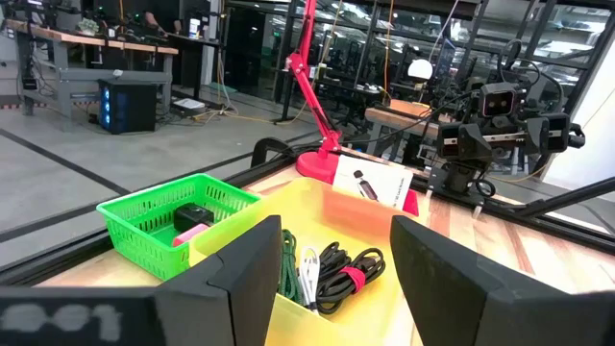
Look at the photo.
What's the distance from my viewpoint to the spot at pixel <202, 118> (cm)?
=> 427.7
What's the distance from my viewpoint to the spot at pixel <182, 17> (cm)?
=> 377.5
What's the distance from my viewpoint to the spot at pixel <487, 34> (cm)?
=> 383.4
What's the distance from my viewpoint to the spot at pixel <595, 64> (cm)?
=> 349.8
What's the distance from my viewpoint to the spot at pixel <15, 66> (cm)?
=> 289.5
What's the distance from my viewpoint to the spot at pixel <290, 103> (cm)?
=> 528.6
